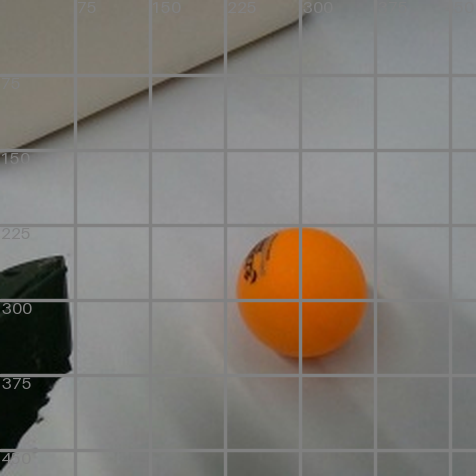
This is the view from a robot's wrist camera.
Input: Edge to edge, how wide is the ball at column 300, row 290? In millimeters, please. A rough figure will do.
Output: Approx. 39mm
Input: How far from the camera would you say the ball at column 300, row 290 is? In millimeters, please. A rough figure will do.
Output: Approx. 120mm
